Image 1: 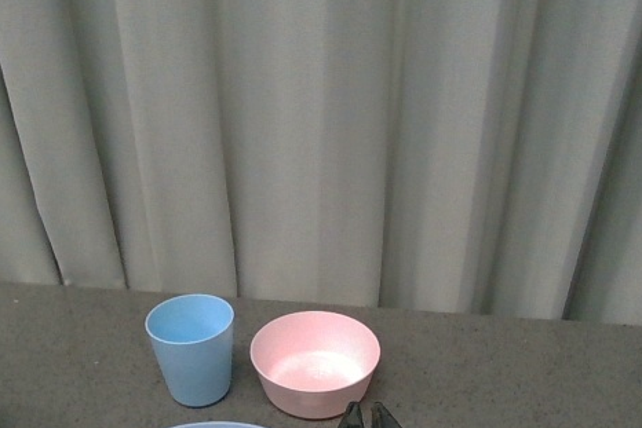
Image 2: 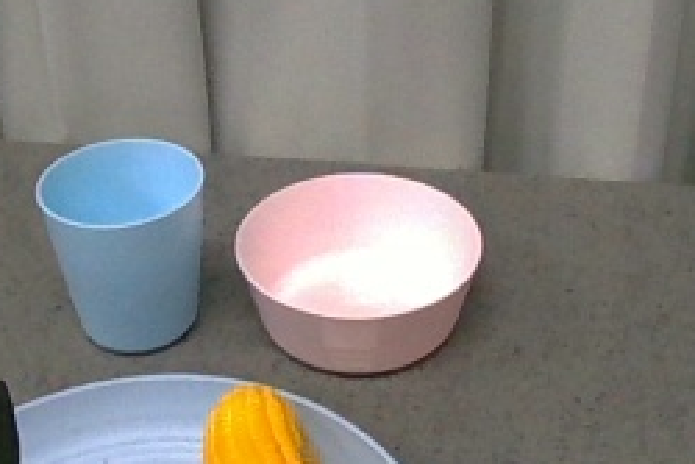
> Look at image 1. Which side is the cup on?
left
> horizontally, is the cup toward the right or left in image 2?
left
